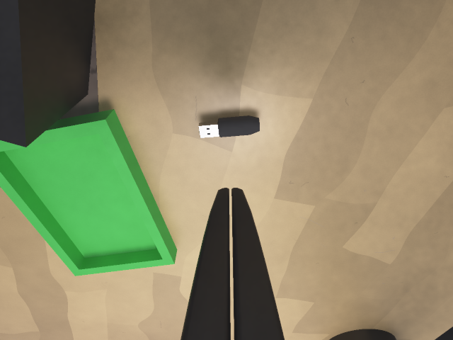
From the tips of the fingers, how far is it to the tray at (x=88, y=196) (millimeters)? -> 130 millimeters
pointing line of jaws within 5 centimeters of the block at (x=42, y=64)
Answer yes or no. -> no
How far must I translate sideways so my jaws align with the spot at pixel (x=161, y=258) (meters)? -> left by 0.056 meters
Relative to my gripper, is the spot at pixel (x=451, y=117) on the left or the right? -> right
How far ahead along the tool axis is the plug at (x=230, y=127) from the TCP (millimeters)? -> 50 millimeters
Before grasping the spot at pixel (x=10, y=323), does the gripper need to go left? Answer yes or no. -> yes
